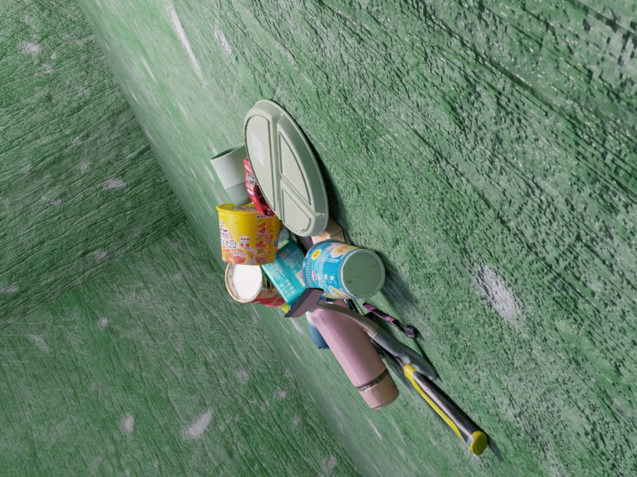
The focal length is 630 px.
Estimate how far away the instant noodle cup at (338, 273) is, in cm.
92.0
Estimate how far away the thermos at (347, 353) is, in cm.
108.1
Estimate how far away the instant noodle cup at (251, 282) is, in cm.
140.4
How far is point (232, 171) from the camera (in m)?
1.204
